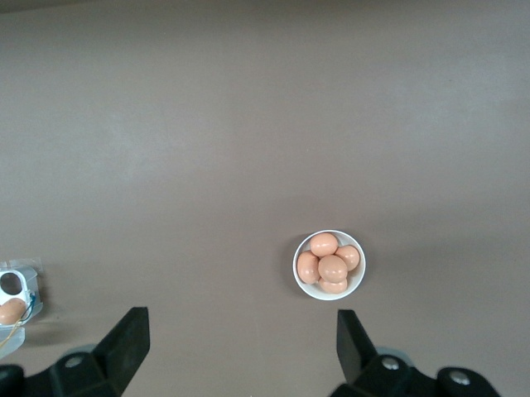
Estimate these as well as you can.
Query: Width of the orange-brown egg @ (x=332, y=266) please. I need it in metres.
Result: 0.043 meters
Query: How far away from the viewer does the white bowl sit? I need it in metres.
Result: 0.536 meters
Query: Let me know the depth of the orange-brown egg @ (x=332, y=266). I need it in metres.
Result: 0.497 meters
